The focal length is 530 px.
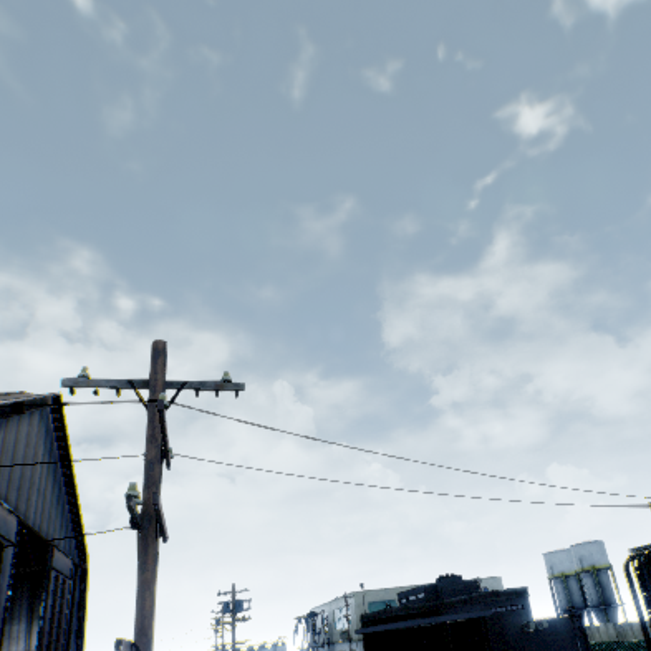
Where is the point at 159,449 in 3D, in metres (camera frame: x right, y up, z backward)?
(-2.11, -1.70, -7.00)

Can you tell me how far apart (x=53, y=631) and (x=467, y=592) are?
31.6 metres

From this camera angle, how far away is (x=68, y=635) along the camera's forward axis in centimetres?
2814

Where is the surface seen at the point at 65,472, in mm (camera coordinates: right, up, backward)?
(-13031, -7855, -27742)

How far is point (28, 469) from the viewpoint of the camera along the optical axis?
73.1 feet

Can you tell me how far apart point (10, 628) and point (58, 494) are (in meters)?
10.8

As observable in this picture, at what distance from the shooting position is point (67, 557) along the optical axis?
27541 mm

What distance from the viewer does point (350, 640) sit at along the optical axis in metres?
52.6

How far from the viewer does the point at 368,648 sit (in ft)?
146

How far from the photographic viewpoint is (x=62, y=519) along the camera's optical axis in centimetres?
2741

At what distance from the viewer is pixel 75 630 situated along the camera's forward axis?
30.0 metres

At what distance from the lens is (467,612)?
32259 millimetres

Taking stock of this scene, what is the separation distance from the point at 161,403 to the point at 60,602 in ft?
85.8

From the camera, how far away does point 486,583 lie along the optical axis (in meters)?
60.5

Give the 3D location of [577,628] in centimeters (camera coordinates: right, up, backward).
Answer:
(1817, -2202, -3378)

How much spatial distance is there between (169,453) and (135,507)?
6.19 feet

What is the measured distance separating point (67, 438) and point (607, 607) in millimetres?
60604

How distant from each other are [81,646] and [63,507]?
9977mm

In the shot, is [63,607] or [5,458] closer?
[5,458]
